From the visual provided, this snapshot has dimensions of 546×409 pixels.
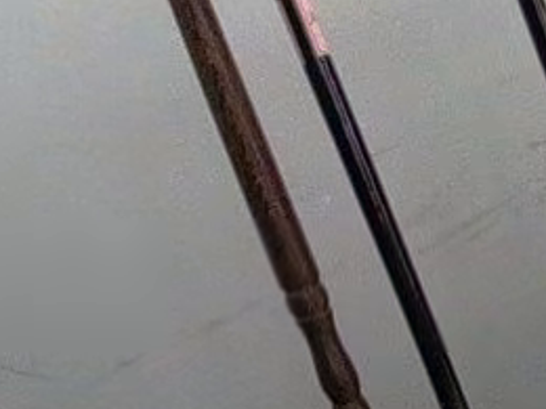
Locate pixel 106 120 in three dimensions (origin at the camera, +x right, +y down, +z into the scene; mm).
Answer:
(-77, -38, 392)

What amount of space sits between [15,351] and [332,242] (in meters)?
0.165

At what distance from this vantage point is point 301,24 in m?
0.247

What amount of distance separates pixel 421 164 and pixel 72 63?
182 mm

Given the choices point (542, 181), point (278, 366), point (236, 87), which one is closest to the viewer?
point (236, 87)

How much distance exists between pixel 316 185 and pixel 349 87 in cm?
5.2

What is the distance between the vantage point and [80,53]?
0.387 metres

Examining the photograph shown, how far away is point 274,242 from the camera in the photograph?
269mm

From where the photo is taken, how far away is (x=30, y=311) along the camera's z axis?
1.270 ft

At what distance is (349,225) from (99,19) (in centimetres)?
15.7

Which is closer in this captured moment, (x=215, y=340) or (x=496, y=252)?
(x=215, y=340)

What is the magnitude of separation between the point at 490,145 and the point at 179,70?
17.3 cm

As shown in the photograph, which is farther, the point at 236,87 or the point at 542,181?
the point at 542,181

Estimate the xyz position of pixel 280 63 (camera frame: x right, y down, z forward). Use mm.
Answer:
(4, -68, 415)

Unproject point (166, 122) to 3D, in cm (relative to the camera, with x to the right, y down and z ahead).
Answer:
(-5.0, -3.8, 40.1)

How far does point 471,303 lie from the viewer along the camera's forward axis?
45.7 cm

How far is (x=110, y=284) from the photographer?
1.303ft

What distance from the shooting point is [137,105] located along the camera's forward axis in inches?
15.60

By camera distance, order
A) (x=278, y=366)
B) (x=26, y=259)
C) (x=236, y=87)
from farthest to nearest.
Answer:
(x=278, y=366), (x=26, y=259), (x=236, y=87)

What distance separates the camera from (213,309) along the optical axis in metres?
0.414

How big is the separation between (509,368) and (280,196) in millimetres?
258

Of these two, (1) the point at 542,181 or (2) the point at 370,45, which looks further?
(1) the point at 542,181

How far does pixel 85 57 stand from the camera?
15.28 inches
